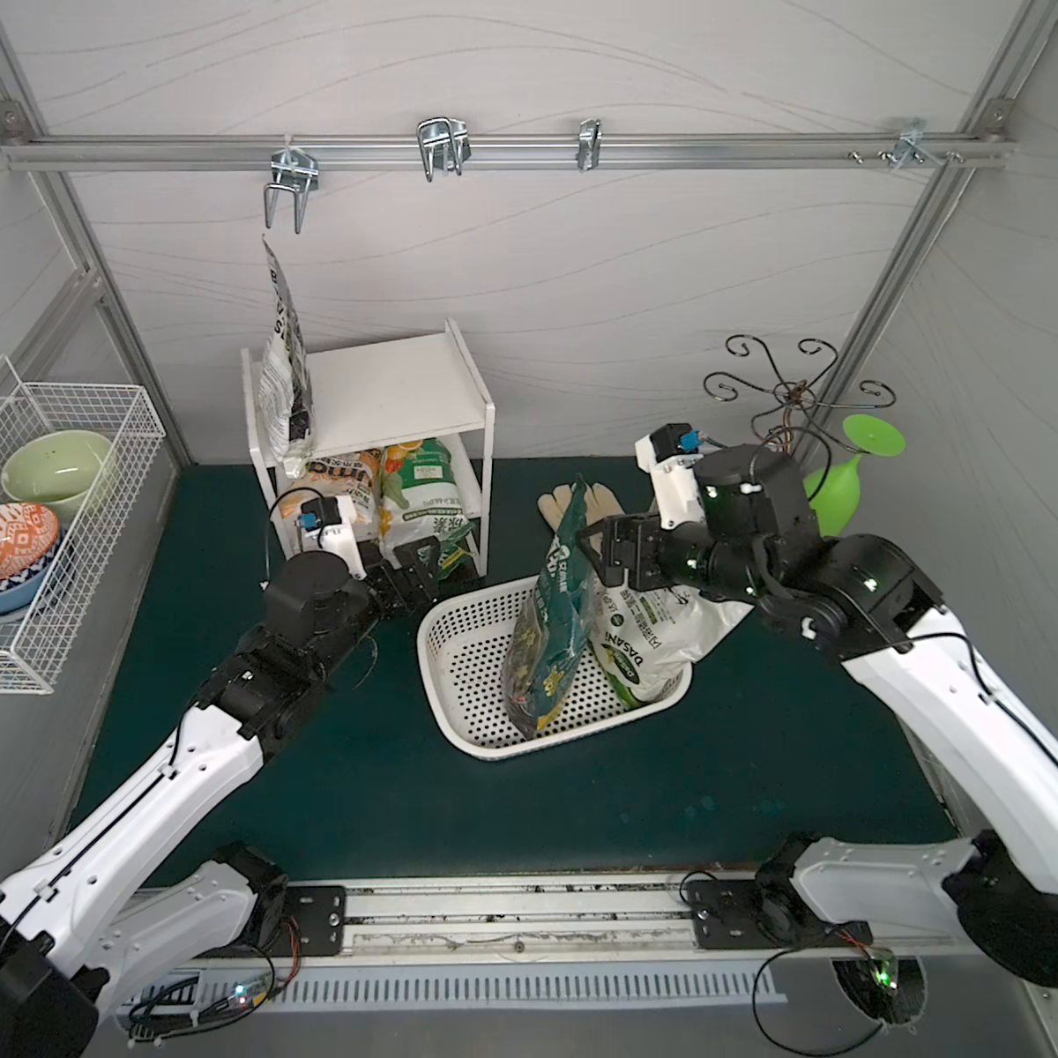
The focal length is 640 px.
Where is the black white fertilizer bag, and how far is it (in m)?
(286, 416), 0.690 m
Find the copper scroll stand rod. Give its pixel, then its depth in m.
(754, 374), 0.905 m
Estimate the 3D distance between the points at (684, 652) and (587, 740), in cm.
18.1
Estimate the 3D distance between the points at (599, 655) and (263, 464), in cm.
52.9
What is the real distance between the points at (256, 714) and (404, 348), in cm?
56.6
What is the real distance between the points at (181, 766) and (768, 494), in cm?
47.1
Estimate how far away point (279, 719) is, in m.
0.532
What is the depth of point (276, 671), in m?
0.564
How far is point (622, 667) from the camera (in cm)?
88.6
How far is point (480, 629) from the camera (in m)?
0.987
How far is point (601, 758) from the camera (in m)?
0.895
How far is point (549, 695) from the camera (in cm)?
80.1
